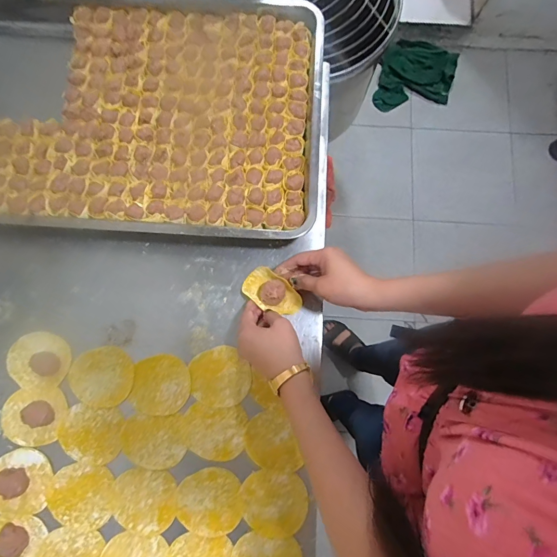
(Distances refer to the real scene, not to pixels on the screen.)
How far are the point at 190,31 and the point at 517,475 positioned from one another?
0.681 meters

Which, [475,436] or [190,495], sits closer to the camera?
[475,436]

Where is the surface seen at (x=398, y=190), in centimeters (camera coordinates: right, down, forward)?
(46.4, -33.7, 143.5)

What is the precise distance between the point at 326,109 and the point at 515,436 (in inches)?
20.70

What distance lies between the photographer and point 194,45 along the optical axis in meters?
0.577

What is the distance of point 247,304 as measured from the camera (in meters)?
0.472

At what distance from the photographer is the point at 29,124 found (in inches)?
20.67

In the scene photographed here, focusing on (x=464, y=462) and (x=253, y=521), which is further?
(x=253, y=521)

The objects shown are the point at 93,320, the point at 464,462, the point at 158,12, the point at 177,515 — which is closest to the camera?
the point at 464,462

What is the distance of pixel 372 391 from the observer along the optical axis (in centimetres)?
121.8

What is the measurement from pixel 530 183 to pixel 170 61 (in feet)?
4.722

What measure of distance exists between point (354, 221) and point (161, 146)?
97.3cm

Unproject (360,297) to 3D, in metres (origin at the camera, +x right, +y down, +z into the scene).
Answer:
(0.093, 0.024, 0.412)

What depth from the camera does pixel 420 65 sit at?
1538mm

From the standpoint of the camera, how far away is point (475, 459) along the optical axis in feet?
0.670

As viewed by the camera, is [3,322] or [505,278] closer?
[505,278]

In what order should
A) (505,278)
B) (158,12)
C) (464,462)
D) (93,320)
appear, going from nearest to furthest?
(464,462) → (505,278) → (93,320) → (158,12)

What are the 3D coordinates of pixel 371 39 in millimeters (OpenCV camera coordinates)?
(200, -522, 820)

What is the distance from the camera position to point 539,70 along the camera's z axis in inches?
61.22

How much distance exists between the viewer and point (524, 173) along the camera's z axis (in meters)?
1.456

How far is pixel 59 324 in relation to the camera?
49.2cm

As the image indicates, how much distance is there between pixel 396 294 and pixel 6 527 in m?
0.553

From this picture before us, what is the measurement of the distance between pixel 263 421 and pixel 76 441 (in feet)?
0.813
